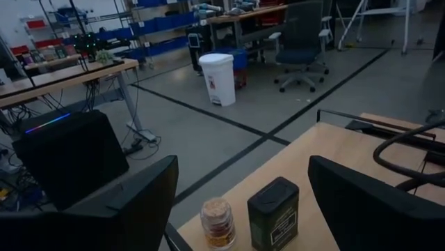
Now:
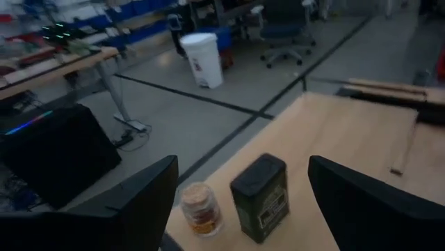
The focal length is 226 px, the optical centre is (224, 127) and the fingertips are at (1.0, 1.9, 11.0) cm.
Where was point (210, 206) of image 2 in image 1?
[227, 220]
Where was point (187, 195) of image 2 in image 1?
[207, 208]
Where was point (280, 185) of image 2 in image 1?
[292, 207]
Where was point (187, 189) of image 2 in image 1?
[208, 202]
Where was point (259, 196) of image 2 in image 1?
[273, 215]
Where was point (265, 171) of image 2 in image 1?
[280, 192]
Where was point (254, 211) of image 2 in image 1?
[267, 228]
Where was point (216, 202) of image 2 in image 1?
[232, 217]
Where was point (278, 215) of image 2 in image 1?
[287, 234]
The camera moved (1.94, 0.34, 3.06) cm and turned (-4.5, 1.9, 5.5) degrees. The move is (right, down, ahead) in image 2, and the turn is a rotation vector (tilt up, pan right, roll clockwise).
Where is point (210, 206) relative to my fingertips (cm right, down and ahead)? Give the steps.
Same point in image 1: (227, 220)
Lens distortion: small
With the camera's turn undone = (227, 220) rotated by (4.5, -1.9, -5.5) degrees = (227, 200)
Disparity in x = 227 - 210 = 17 px
Pixels from centre = 227 - 224 = 3 px
Depth = (focal length × move right - pixels from centre × move ahead) / disparity = (226 × 1.94 - 3 × 3.06) / 17 = (438.44 - 9.18) / 17 = 429.26 / 17 = 25.3 cm
Right of the camera = (x - centre x) × depth / focal length = (210 - 224) × 25.3 / 226 = -1.6 cm
Down from the camera = (y - centre y) × depth / focal length = (206 - 127) × 25.3 / 226 = 8.8 cm
From the fingertips = (right, down, depth) - fingertips = (-1.6, 8.8, 25.3) - (1.0, 1.9, 11.0) = (-2.6, 6.9, 14.3) cm
If I closed now, would that point be between the fingertips? no
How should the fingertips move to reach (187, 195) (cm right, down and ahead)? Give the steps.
Same point in image 1: (207, 208)
Lens distortion: small
With the camera's turn undone = (207, 208) rotated by (4.5, -1.9, -5.5) degrees = (207, 190)
Disparity in x = 207 - 187 = 20 px
Pixels from centre = 207 - 224 = -17 px
Depth = (focal length × move right - pixels from centre × move ahead) / disparity = (226 × 1.94 - (-17) × 3.06) / 20 = (438.44 - (-52.02)) / 20 = 490.46 / 20 = 24.5 cm
Right of the camera = (x - centre x) × depth / focal length = (187 - 224) × 24.5 / 226 = -4.0 cm
Down from the camera = (y - centre y) × depth / focal length = (195 - 127) × 24.5 / 226 = 7.4 cm
From the fingertips = (right, down, depth) - fingertips = (-4.0, 7.4, 24.5) - (1.0, 1.9, 11.0) = (-5.0, 5.5, 13.5) cm
If I closed now, would that point be between the fingertips? no
